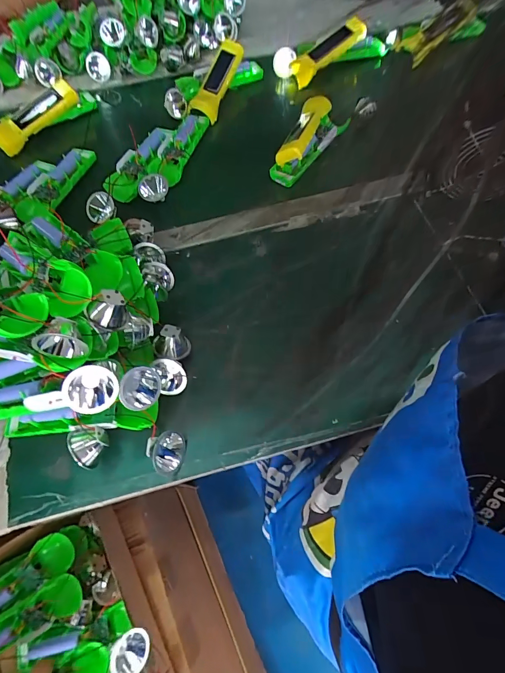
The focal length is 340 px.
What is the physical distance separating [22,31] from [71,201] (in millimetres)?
360

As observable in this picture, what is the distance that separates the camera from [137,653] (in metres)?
0.38

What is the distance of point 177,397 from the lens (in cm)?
38.8

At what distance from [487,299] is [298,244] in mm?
242

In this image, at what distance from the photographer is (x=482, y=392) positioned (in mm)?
218

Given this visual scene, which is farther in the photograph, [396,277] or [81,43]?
[81,43]

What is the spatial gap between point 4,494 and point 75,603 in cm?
19.5

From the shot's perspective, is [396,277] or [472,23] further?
[472,23]

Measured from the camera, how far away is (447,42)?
67.7cm

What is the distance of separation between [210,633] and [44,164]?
0.94 m

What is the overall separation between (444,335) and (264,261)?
252 mm

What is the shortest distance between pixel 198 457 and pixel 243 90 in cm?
65.7

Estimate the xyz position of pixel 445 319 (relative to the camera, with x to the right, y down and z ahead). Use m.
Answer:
(0.244, -0.021, 0.429)

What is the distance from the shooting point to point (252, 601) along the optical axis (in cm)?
88.9

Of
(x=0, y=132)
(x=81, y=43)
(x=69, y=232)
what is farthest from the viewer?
(x=81, y=43)

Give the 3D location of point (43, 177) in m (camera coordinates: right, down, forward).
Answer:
(-0.321, -0.245, 0.519)

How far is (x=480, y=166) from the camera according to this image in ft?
1.43

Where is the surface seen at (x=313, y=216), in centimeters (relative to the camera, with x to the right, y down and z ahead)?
(8.8, -17.5, 49.1)

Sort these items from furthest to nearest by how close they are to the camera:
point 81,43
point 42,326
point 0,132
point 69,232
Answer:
point 81,43
point 0,132
point 69,232
point 42,326

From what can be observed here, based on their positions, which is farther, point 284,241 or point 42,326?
point 284,241

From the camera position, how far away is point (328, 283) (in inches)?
17.99

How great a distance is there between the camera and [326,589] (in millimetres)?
354

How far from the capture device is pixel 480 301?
1.354ft
